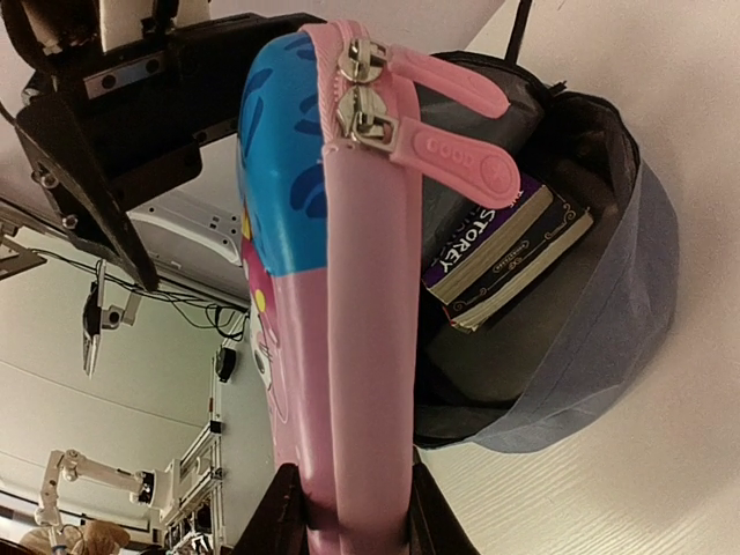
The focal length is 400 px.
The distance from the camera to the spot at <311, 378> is 7.8 centimeters.
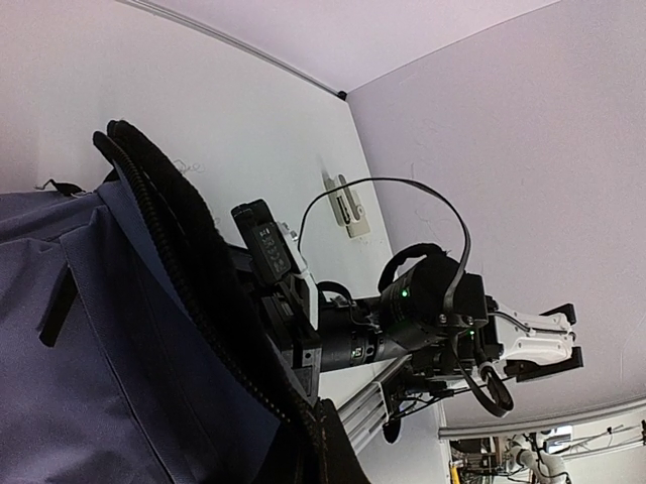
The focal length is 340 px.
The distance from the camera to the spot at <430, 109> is 85.2 centimeters.
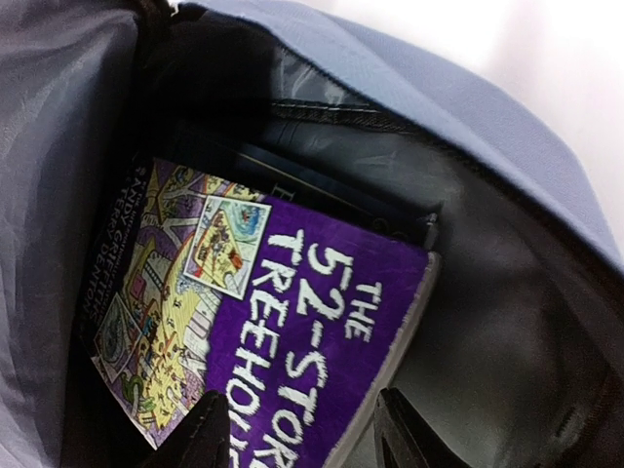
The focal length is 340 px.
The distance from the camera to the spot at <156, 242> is 16.3 centimeters.
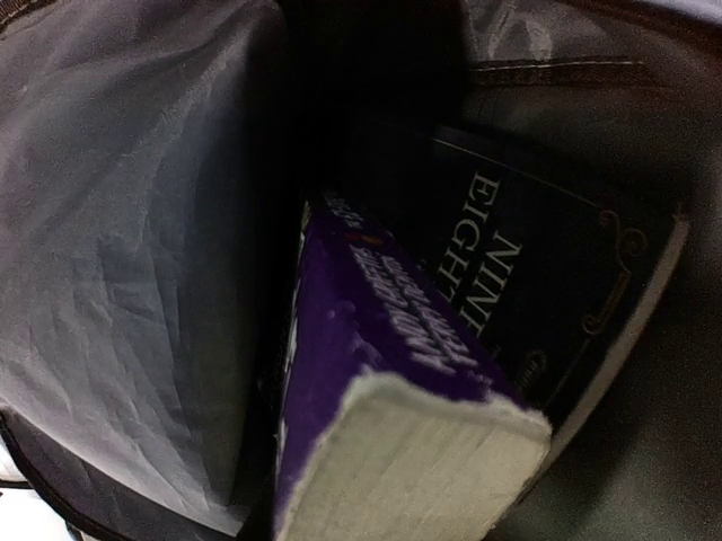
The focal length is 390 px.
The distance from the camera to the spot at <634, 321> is 8.8 centimeters.
